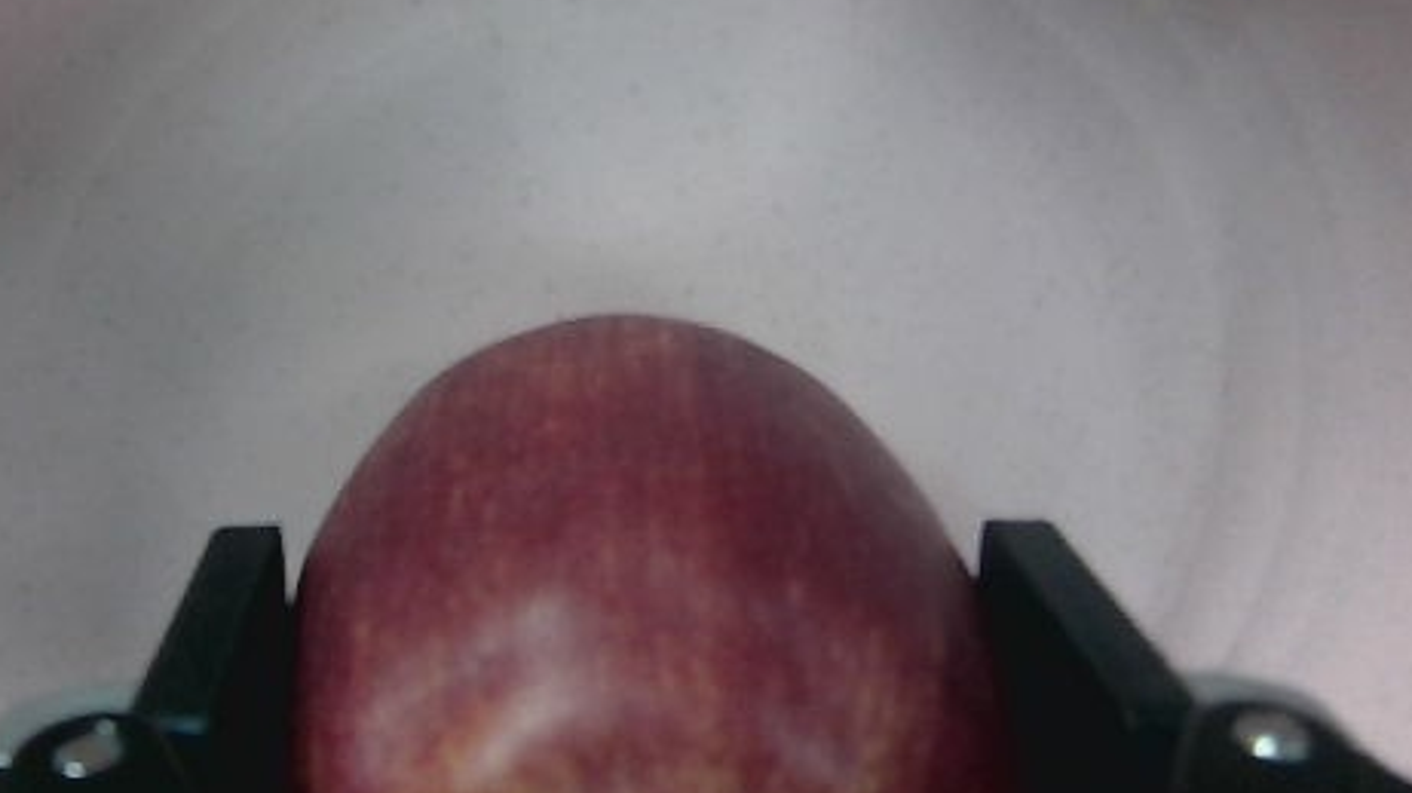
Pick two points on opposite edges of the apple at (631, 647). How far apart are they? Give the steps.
Real size ≈ 5.8 cm
Endpoints: (301, 647), (984, 647)
Size in the image = 984 − 301 = 683 px
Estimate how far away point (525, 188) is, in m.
0.16
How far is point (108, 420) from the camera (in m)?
0.17
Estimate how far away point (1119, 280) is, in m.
0.16
